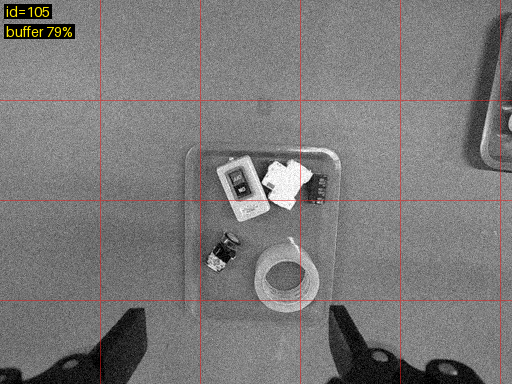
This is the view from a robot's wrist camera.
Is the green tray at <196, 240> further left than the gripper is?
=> yes
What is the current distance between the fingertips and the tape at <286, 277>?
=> 42.7 centimetres
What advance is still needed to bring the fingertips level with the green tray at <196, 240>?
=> 37.9 centimetres
